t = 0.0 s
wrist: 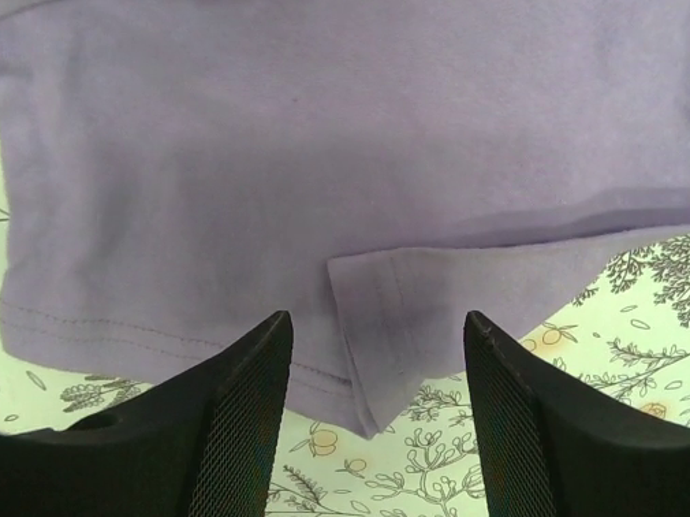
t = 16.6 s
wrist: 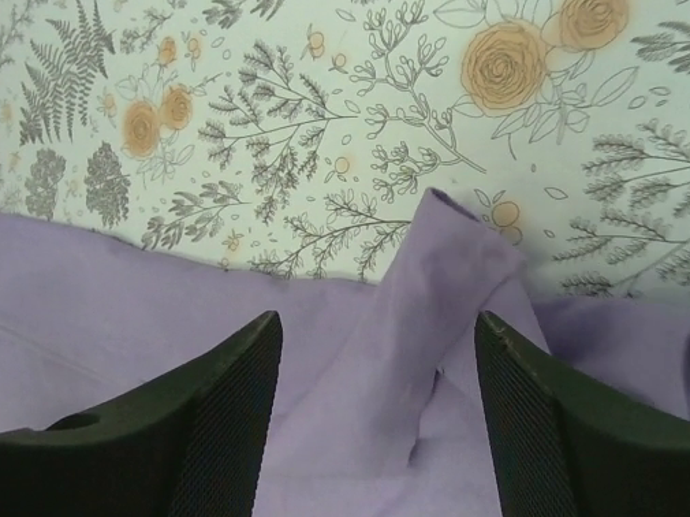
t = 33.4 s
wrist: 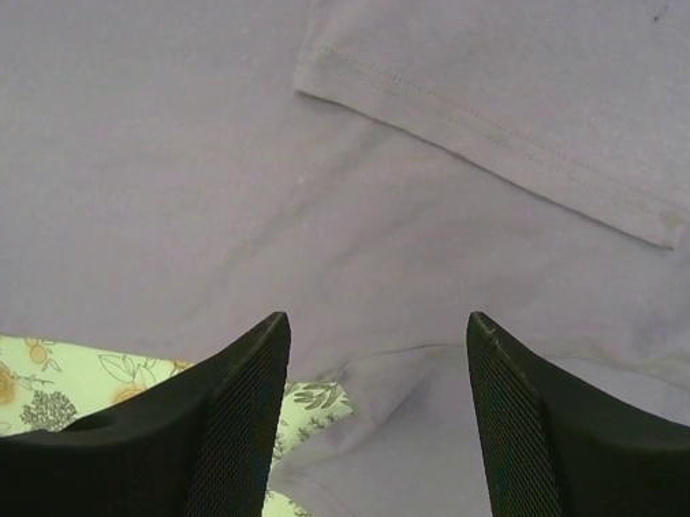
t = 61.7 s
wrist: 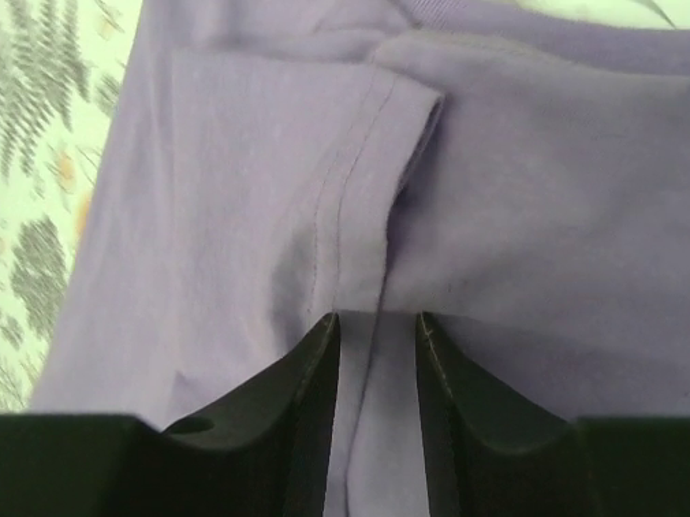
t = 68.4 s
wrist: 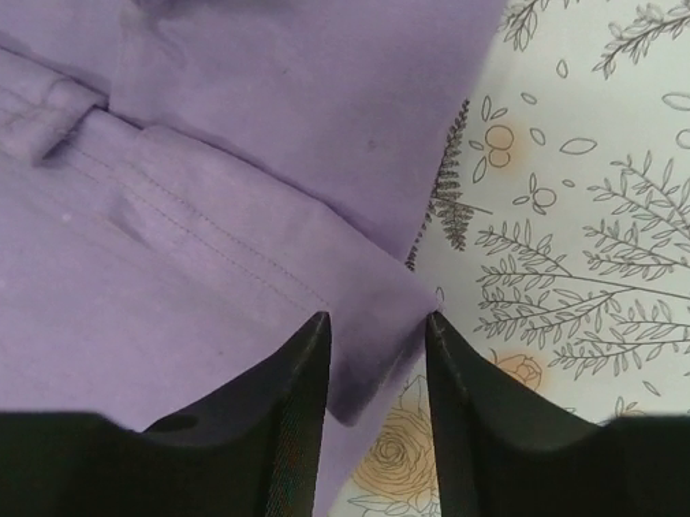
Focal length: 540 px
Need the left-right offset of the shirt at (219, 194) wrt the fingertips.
Left: 5.1 cm.

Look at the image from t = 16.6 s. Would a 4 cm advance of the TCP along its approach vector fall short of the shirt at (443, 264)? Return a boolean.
True

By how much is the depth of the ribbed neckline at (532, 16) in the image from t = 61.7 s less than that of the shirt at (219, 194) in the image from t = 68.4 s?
4.3 cm.

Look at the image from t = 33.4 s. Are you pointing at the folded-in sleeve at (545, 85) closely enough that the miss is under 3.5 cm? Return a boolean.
False

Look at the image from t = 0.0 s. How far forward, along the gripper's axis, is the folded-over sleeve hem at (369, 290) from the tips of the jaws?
Around 1.8 cm.

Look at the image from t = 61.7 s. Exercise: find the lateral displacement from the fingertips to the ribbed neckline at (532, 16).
Right: 3.8 cm.

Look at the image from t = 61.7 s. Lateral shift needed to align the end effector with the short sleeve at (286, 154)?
Left: 2.9 cm.

